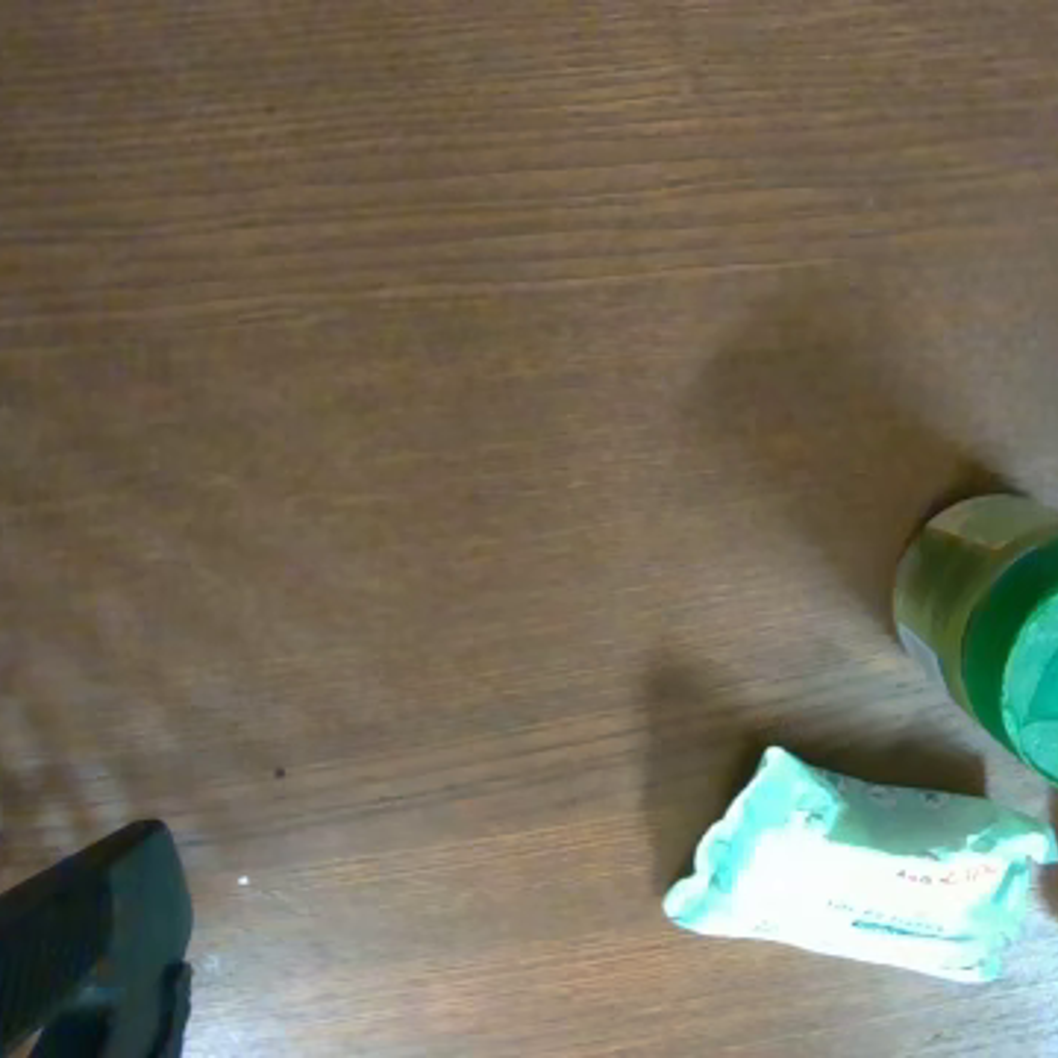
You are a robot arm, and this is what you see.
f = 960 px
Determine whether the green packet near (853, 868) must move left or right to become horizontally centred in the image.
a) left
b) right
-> a
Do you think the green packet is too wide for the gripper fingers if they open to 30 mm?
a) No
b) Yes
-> b
